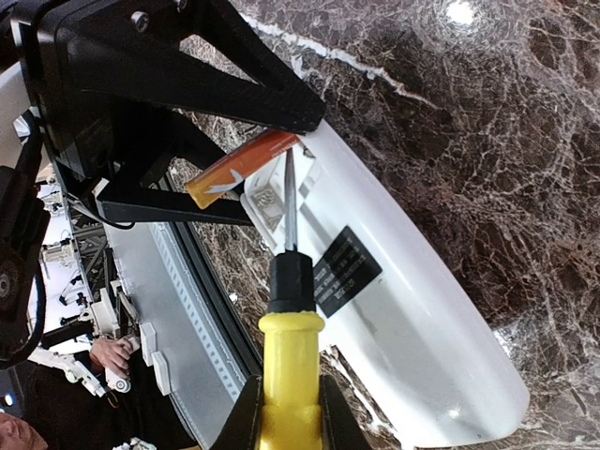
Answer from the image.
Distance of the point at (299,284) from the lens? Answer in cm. 8.7
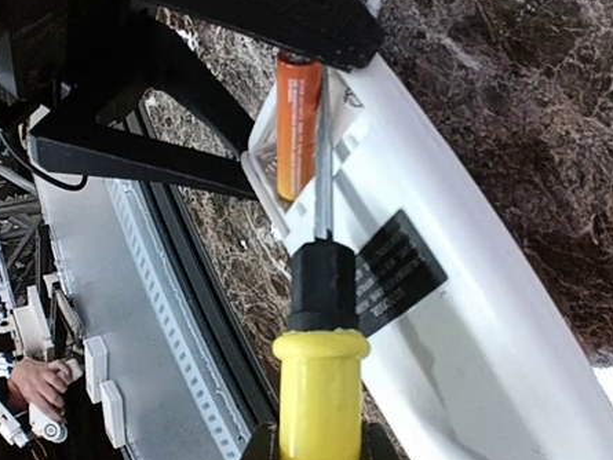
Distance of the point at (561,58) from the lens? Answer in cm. 11.5
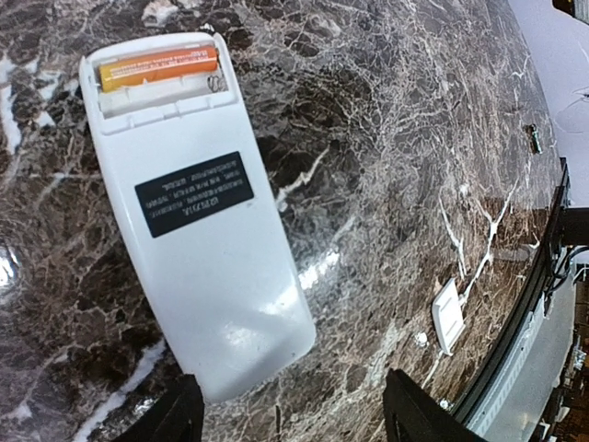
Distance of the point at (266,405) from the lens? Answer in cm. 12.8
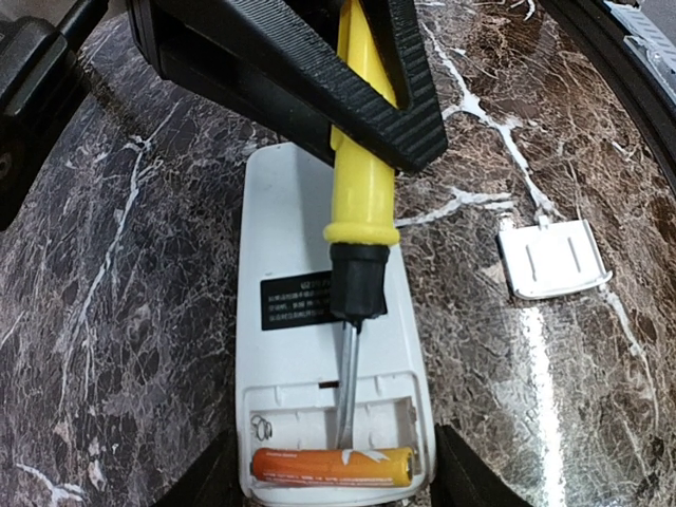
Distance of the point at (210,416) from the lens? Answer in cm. 14.2
